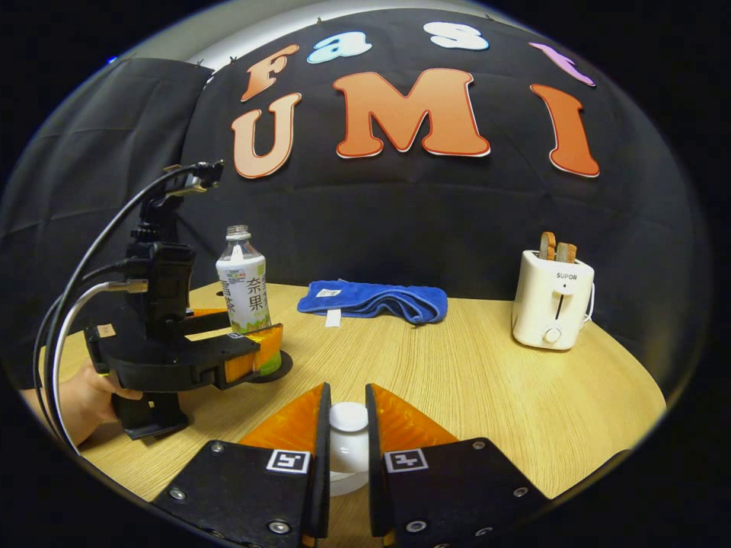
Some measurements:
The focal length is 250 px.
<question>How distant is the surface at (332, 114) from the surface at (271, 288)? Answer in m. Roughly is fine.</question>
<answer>Estimated: 0.59 meters.</answer>
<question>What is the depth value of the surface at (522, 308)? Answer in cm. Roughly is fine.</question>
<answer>Around 34 centimeters.</answer>
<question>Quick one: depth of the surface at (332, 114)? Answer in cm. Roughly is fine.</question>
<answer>About 52 centimeters from the camera.</answer>
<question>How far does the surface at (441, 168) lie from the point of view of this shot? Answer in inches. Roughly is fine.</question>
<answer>Somewhere near 19 inches.</answer>
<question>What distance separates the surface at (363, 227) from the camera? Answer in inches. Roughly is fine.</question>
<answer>Around 23 inches.</answer>
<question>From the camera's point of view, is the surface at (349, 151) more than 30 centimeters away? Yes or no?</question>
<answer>yes</answer>
